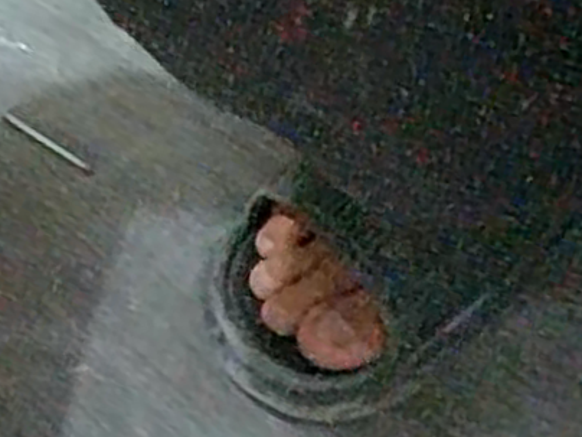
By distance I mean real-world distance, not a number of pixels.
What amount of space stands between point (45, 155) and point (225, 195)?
4.22 inches

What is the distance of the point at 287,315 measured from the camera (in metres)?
0.47

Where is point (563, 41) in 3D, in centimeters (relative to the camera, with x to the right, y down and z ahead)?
(12.4, -8.2, 50.6)

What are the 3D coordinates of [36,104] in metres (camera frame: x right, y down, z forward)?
(-0.153, -0.068, 0.604)

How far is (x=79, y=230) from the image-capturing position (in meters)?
0.53

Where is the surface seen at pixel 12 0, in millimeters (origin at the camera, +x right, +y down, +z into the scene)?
(-187, -146, 670)

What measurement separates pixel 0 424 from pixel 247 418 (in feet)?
0.36

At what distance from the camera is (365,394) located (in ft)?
1.48

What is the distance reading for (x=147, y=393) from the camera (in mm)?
462

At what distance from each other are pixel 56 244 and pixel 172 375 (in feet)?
0.34

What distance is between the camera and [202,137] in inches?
22.99

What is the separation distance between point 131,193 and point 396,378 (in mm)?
183

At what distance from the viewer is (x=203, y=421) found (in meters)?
0.45

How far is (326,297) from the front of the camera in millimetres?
465

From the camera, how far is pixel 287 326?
0.46 meters

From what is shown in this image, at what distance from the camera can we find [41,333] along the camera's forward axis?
48.3 centimetres
